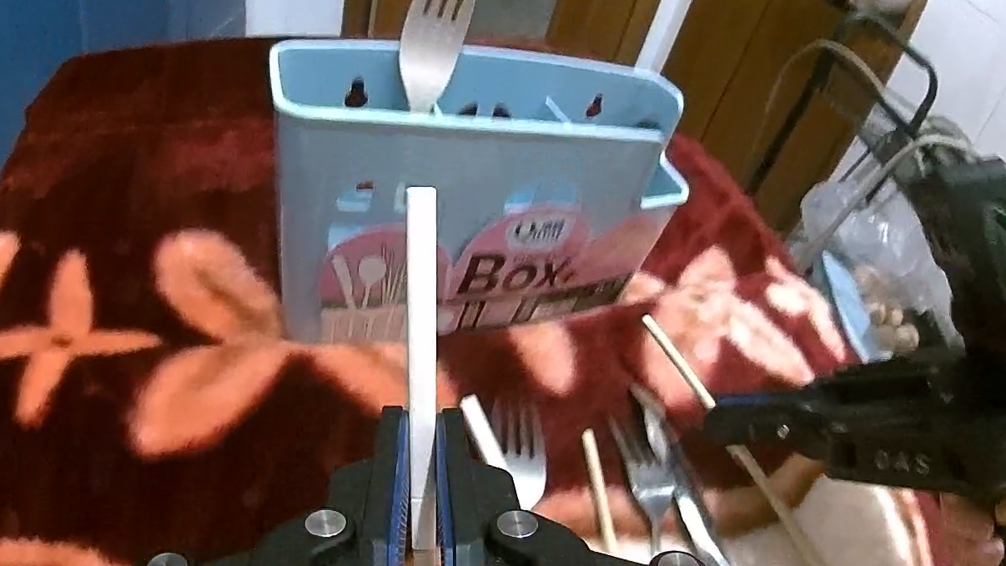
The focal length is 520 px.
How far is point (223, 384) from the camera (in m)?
0.197
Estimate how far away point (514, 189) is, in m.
0.181
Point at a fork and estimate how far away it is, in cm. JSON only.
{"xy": [440, 16], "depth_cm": 18.5}
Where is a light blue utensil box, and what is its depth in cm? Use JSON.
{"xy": [542, 155], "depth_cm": 17.2}
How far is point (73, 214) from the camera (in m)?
0.243
